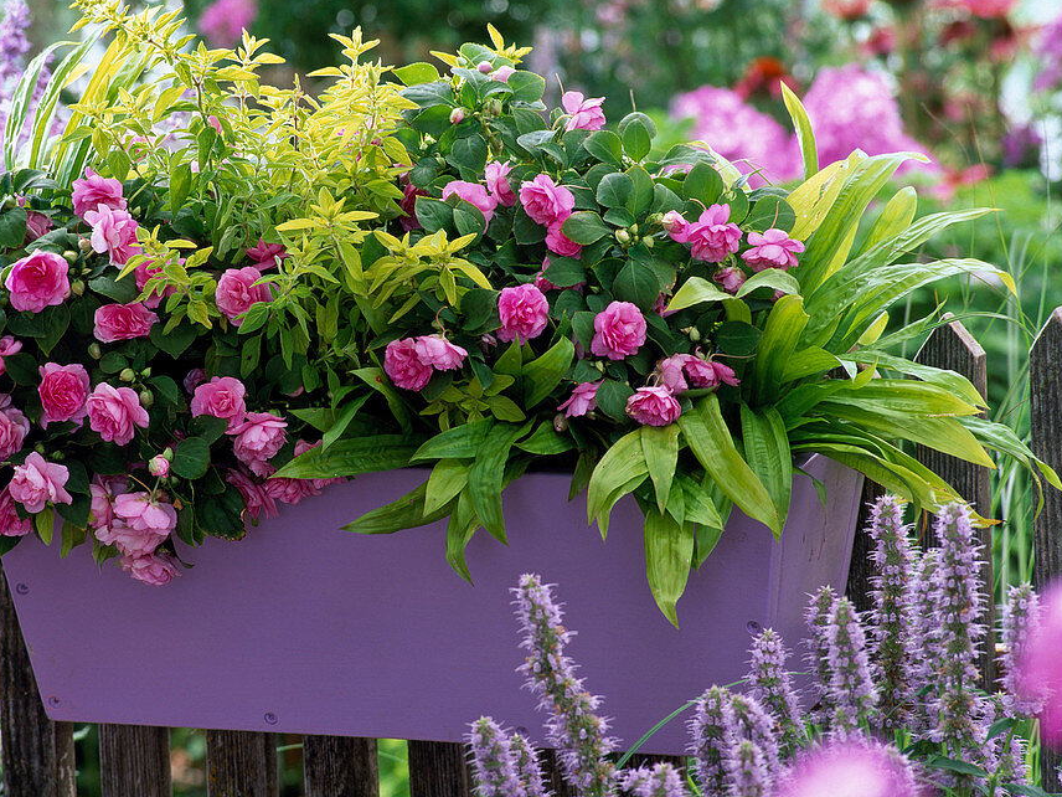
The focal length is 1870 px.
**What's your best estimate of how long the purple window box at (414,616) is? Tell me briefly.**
54.3 cm, roughly.

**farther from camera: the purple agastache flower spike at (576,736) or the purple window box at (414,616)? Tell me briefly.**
The purple window box is the more distant one.

